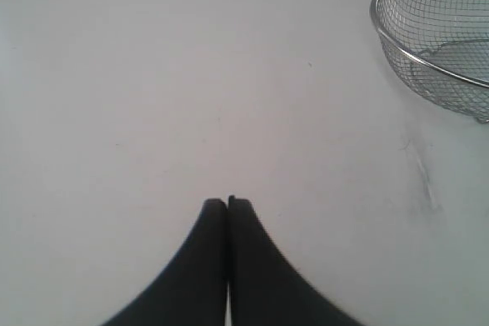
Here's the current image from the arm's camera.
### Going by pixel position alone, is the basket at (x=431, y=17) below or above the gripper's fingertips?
Above

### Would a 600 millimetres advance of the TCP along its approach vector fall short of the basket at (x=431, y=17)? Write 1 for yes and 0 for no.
0

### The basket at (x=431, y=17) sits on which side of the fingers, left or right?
Right

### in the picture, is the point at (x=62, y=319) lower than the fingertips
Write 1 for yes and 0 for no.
1

